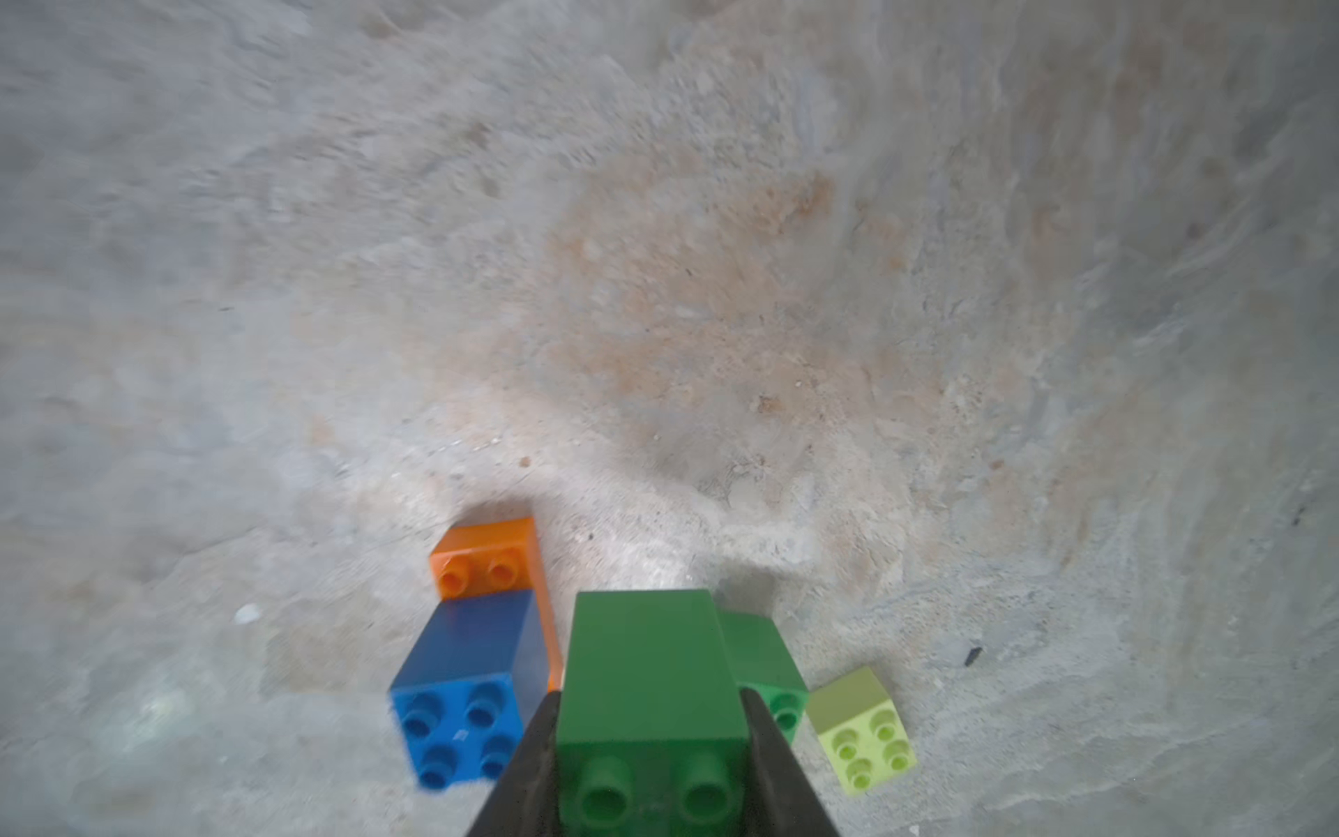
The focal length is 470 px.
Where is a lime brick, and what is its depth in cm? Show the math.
Location: (853, 713)
Endpoints: (824, 749), (897, 713)
Size in the image = √((897 − 824)² + (749 − 713)²) = 81 px
Real size ≈ 3.1 cm
Depth = focal length × real size ÷ size in the image = 470 × 3.1 ÷ 81 = 18.0 cm
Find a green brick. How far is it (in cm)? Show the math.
Location: (653, 727)
Endpoints: (559, 713), (743, 713)
Size in the image = 743 − 559 = 184 px
Real size ≈ 3.1 cm
Depth = focal length × real size ÷ size in the image = 470 × 3.1 ÷ 184 = 7.9 cm
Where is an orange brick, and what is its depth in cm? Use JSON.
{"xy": [485, 559], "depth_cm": 15.2}
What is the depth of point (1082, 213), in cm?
15.7
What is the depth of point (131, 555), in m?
0.164
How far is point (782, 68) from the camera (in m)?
0.140
